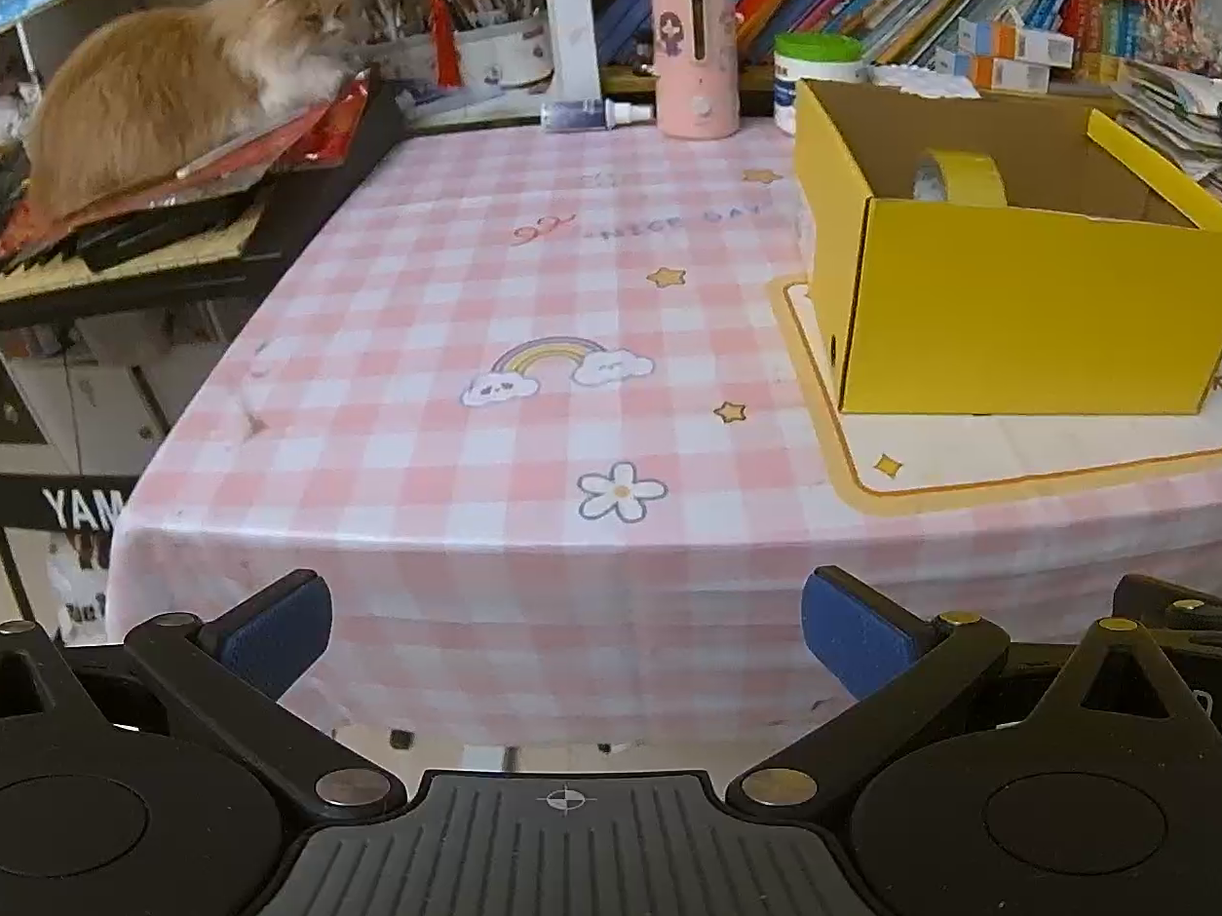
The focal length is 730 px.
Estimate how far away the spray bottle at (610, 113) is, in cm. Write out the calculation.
True size ~ 11.8 cm
Endpoints: (541, 118), (653, 111)
Size in pixels = sqrt((653 - 541)**2 + (118 - 111)**2) = 112 px
Distance from the camera = focal length * true size / size in pixels = 730 * 11.8 / 112 = 76.9 cm
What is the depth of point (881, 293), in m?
0.307
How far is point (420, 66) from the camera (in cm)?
90.4
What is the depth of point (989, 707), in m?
0.080
